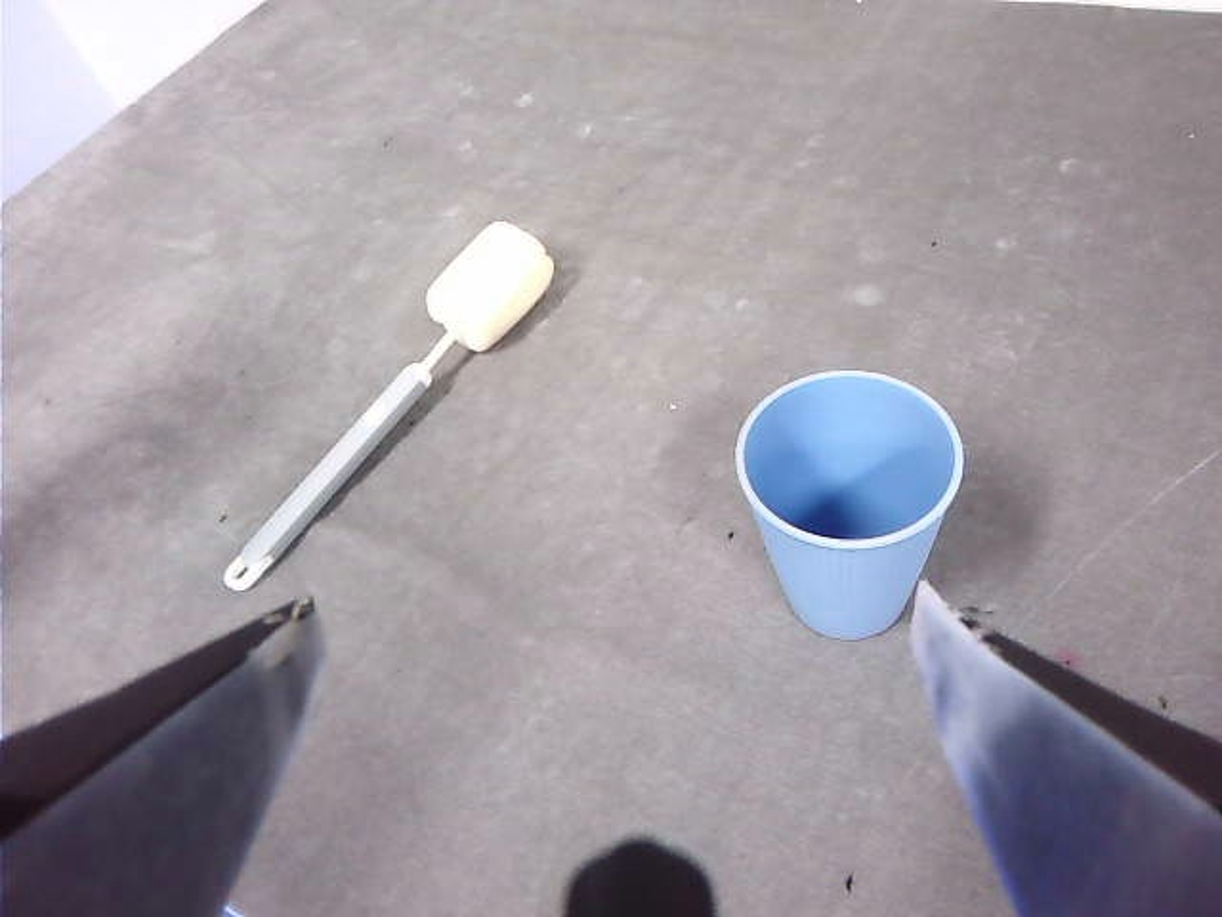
[request] How far does the camera sit from the brush handle in cm? Number only.
[reply] 49.2
[request] How far does the camera sit from the cup in cm? Number only.
[reply] 37.5
[request] Find the true width of the cup. I need it in cm. Number only.
[reply] 7.8
